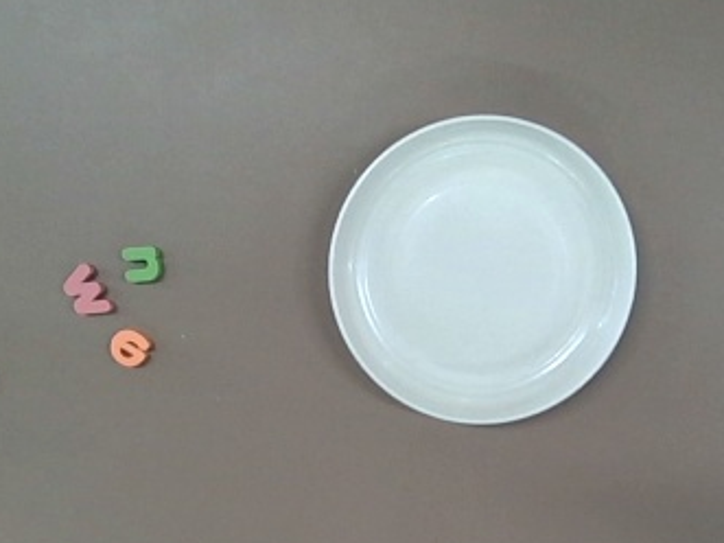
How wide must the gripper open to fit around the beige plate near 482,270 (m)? From the image, the width of the beige plate near 482,270 is estimated at 0.200 m.
